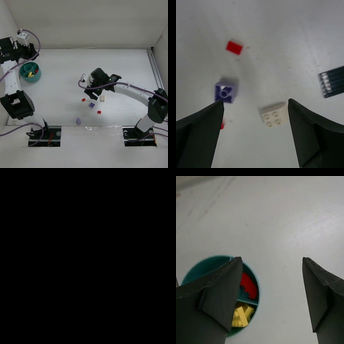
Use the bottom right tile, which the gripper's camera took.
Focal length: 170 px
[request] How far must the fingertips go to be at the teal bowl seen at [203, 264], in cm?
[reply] Around 24.3 cm, I'd say.
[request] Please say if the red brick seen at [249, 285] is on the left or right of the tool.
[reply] Left, no doubt.
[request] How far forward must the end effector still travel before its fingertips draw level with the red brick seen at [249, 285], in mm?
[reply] 61 mm from the fingertips.
